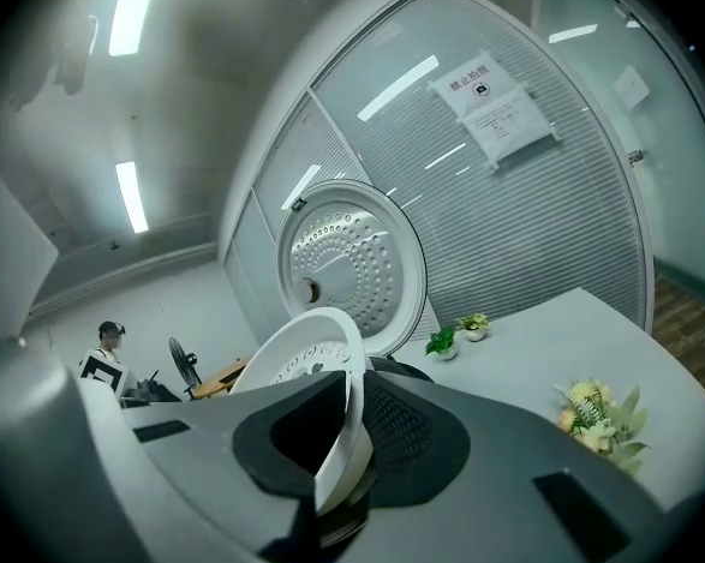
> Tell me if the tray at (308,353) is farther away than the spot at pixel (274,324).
no
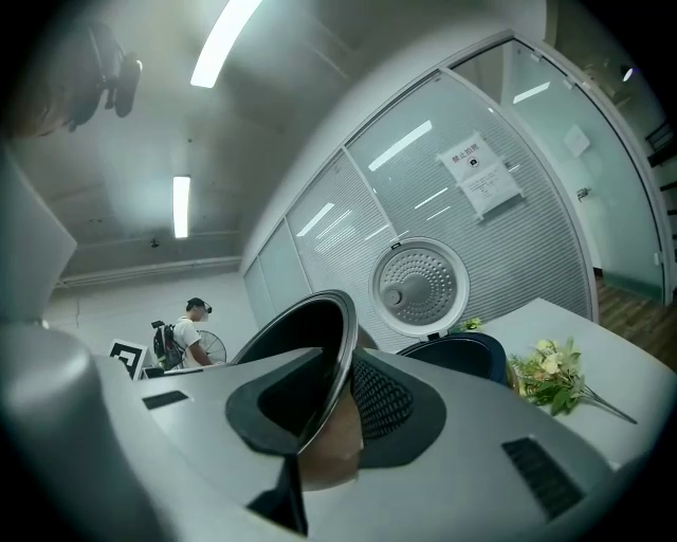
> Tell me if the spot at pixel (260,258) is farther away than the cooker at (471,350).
yes
